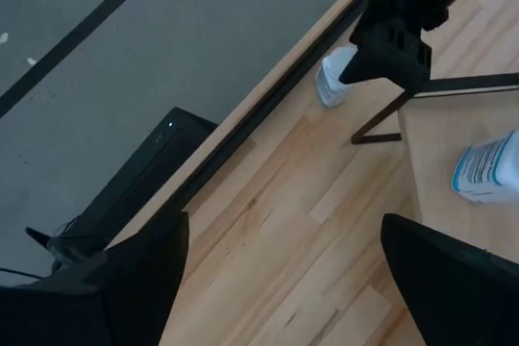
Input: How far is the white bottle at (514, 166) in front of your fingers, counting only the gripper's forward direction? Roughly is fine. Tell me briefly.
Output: About 4 inches along the axis.
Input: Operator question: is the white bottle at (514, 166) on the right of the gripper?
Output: Yes
